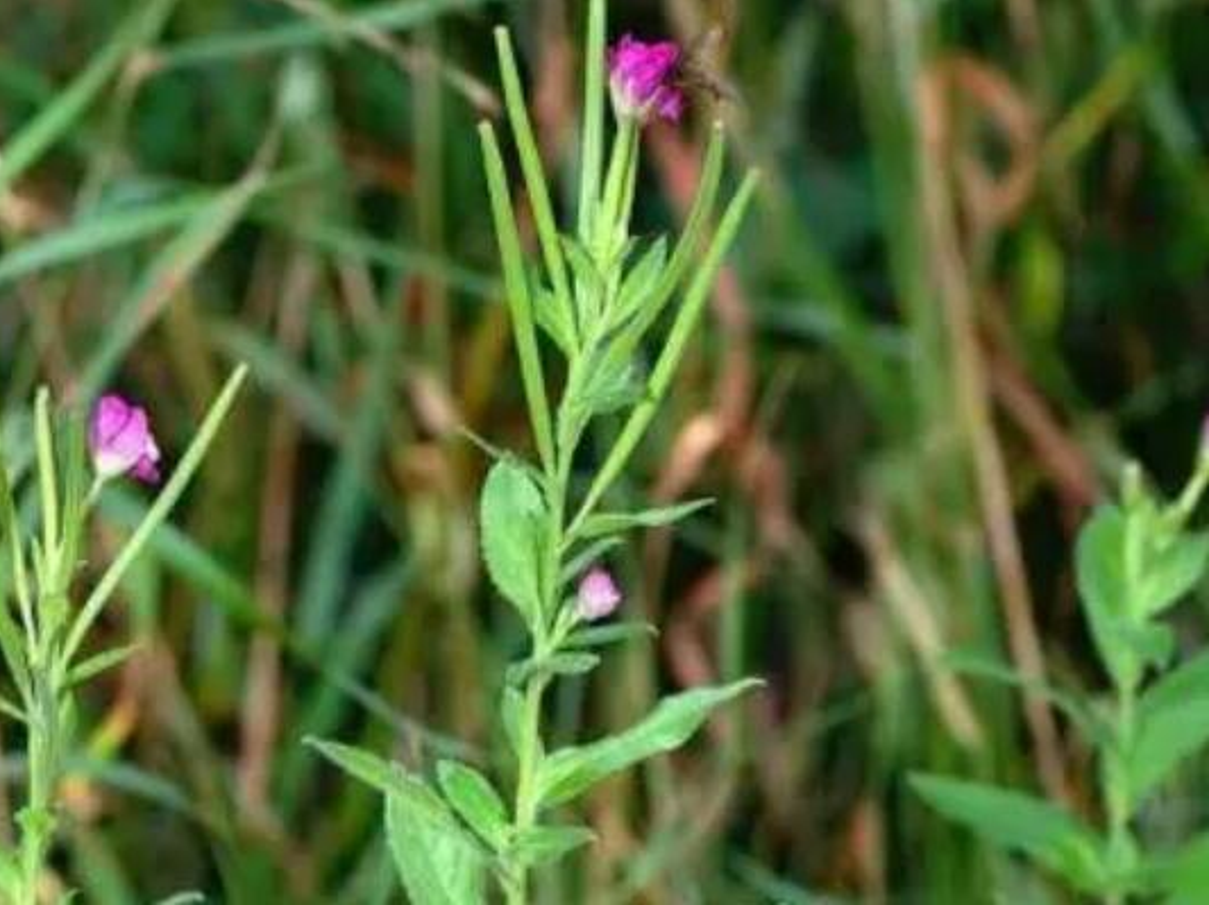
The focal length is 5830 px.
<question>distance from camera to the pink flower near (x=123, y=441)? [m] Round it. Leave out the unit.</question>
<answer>0.86</answer>
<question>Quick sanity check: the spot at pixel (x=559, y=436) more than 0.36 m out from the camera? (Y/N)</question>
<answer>Y.</answer>
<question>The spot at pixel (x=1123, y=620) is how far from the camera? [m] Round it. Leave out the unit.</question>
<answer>1.05</answer>
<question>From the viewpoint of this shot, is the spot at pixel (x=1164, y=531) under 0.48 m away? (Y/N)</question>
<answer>N.</answer>
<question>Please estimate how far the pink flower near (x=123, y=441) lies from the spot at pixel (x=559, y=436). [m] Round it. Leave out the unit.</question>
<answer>0.07</answer>
